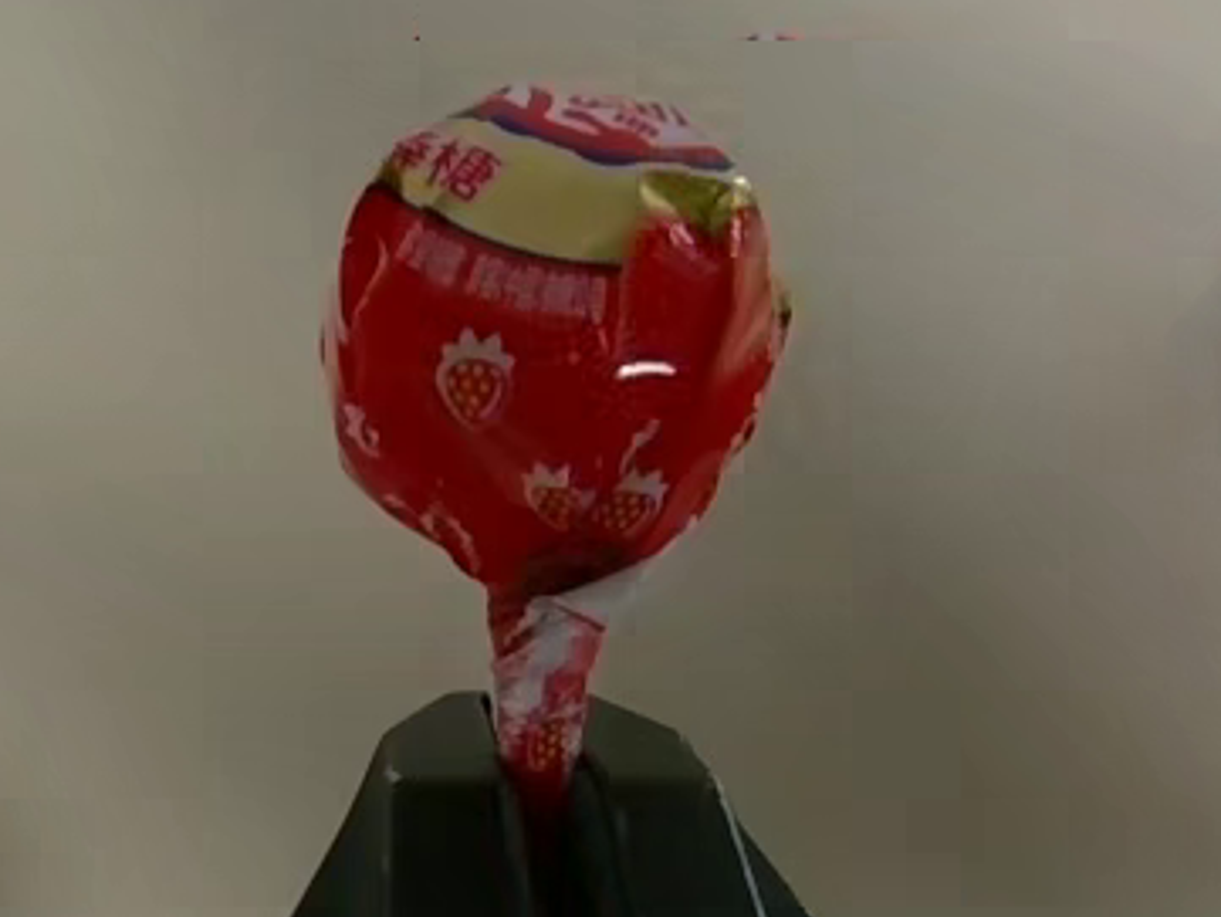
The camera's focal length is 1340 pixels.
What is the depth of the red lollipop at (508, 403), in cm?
7.7
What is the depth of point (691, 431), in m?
0.074
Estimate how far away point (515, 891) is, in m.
0.068
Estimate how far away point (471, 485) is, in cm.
7.4
